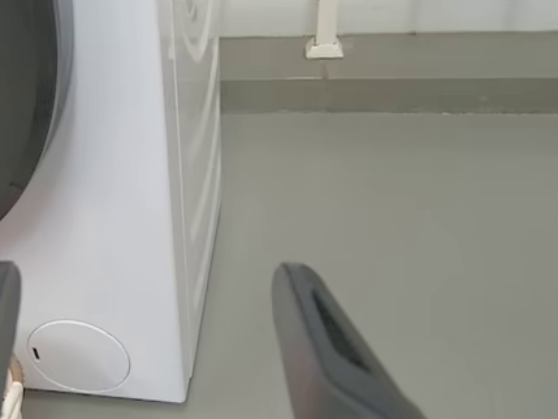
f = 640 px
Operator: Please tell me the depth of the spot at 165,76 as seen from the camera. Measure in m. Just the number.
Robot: 0.499
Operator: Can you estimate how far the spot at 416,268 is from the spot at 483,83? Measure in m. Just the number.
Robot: 0.540
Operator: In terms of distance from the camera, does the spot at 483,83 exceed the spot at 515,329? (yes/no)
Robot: Yes.
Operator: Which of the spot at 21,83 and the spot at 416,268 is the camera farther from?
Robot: spot at 416,268
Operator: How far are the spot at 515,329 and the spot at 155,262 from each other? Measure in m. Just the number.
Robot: 0.489
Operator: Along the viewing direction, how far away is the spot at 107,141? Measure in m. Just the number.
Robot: 0.515
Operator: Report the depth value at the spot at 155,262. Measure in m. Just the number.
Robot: 0.581
